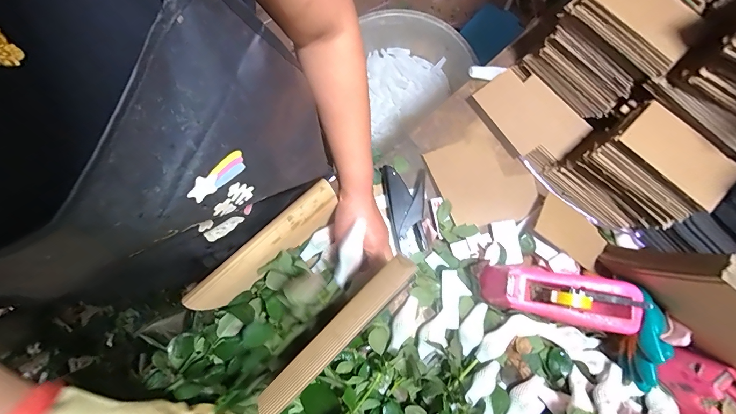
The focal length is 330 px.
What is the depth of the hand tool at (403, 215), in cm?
55.8
